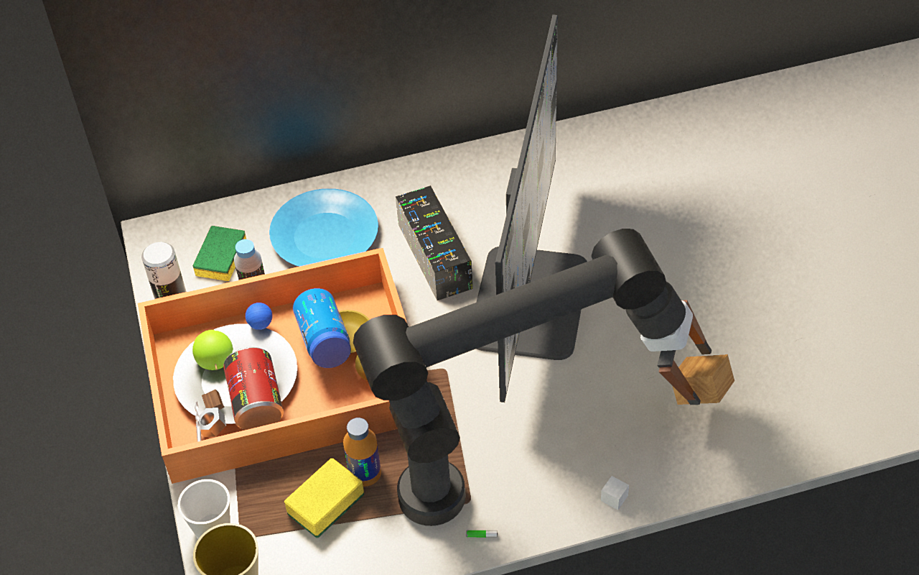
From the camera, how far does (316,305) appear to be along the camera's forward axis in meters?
2.255

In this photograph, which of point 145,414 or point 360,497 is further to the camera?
point 145,414

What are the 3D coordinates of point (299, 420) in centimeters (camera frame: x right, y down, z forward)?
(-23.6, 19.6, 214.1)

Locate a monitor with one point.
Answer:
[526, 229]

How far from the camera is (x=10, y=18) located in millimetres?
4140

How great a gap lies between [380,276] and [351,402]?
246mm

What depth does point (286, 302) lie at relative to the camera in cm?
237.6

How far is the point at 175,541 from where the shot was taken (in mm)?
3015

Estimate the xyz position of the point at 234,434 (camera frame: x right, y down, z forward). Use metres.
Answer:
(-0.330, 0.215, 2.130)

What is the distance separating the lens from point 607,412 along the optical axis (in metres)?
2.222

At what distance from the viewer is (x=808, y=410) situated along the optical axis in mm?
2211

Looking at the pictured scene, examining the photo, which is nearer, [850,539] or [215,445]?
[215,445]

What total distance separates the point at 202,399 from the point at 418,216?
47.0cm

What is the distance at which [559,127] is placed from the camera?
2.630m

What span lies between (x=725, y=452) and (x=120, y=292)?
5.839 ft

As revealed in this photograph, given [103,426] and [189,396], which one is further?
[103,426]

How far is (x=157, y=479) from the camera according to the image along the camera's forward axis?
10.219ft

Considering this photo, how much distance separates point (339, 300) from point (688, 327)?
616mm
